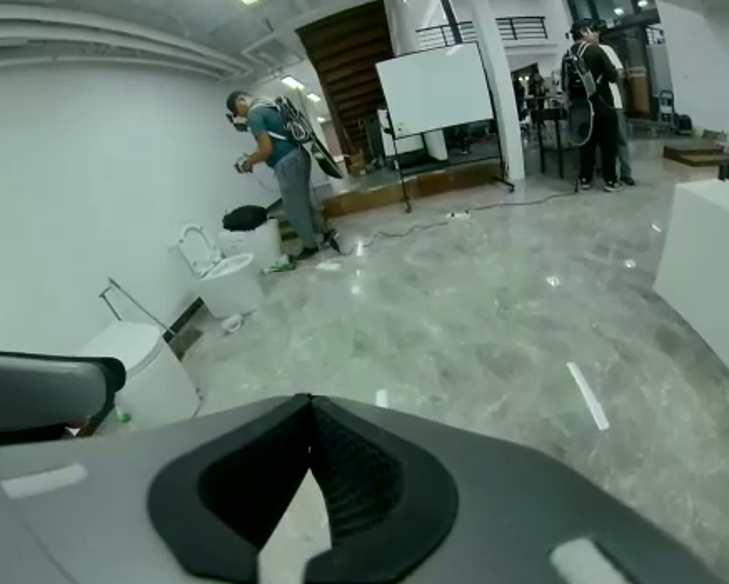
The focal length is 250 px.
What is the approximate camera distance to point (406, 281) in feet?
5.595

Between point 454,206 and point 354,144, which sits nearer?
point 454,206

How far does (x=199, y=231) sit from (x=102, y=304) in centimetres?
91.4

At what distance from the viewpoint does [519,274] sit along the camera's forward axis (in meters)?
1.472

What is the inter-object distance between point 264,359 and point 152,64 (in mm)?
2914

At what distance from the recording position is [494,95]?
246.9 centimetres

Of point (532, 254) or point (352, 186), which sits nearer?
point (532, 254)

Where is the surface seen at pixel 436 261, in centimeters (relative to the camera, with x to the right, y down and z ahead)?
(52.3, -21.8, 183.2)

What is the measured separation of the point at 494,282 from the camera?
1470 mm

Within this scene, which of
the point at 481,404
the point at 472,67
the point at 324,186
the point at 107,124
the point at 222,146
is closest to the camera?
the point at 481,404

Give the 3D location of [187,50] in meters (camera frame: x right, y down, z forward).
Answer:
(-1.697, -2.501, 1.512)

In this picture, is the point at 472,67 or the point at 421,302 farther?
the point at 472,67

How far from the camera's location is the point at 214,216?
2.448 meters

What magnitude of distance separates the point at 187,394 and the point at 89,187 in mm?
1641

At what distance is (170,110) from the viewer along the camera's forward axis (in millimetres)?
1763

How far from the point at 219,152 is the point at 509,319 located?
345.4 centimetres

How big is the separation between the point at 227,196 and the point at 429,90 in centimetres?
267.9

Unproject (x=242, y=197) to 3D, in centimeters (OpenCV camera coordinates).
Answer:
(-164.0, -129.8, 303.7)

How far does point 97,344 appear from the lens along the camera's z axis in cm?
92.6

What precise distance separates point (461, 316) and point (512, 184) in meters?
2.182

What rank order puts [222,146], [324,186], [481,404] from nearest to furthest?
1. [481,404]
2. [222,146]
3. [324,186]

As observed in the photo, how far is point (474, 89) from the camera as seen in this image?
2.232 m

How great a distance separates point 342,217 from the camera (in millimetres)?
3252
